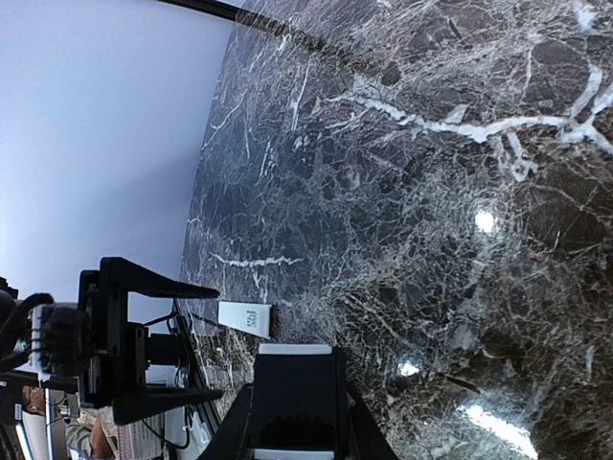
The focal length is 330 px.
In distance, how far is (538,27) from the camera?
91mm

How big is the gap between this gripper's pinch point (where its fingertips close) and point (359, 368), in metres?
0.083

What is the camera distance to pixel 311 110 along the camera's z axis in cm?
25.5

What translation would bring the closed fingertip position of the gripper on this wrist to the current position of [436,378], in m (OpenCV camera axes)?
(0.059, 0.011, 0.028)

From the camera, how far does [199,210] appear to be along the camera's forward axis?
59.4 cm

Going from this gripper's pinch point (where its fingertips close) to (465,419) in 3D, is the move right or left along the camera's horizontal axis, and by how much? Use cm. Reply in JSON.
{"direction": "right", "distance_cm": 6.6}

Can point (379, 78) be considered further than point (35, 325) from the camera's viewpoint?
Yes

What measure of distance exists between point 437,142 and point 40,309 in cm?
20.4

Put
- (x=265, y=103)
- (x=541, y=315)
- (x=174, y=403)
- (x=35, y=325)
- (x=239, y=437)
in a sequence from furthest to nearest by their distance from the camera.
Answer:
1. (x=265, y=103)
2. (x=174, y=403)
3. (x=35, y=325)
4. (x=541, y=315)
5. (x=239, y=437)

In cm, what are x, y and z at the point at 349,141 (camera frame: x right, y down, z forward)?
(3.3, -5.7, 20.3)

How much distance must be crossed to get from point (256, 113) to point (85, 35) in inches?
22.81

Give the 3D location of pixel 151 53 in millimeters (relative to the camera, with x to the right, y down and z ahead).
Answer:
(-344, -420, 648)

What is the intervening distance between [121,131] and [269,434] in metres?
0.753

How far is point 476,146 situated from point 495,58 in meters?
0.042

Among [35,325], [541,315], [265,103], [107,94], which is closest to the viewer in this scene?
[541,315]

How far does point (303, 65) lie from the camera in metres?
0.282

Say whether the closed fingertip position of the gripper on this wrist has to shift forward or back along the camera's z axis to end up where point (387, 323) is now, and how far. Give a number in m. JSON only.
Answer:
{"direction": "forward", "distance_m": 0.060}

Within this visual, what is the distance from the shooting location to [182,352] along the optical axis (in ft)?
1.787

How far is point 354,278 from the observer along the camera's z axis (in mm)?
182

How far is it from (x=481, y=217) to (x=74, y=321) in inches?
7.40

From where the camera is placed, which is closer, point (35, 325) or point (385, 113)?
point (35, 325)

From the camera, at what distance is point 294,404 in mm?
70

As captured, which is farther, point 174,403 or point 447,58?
point 174,403

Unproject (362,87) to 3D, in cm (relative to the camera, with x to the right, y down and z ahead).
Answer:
(4.2, -9.3, 19.6)

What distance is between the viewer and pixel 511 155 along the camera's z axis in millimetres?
105

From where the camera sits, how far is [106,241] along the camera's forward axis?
676mm

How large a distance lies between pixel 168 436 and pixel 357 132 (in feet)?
3.041
